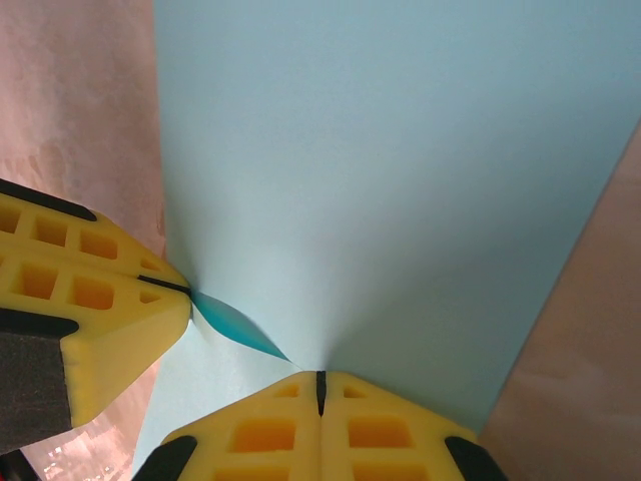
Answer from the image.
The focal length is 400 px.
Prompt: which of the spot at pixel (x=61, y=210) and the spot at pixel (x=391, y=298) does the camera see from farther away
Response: The spot at pixel (x=61, y=210) lies farther out.

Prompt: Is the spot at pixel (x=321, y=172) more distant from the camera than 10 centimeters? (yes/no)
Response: no

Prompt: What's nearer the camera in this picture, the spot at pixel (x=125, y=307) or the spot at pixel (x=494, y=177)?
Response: The spot at pixel (x=494, y=177).

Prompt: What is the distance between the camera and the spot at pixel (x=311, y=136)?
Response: Roughly 8.2 centimeters.

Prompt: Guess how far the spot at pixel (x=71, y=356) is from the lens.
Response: Maybe 8.5 centimeters.

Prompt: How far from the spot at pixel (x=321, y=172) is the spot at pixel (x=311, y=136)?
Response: roughly 0.8 centimeters

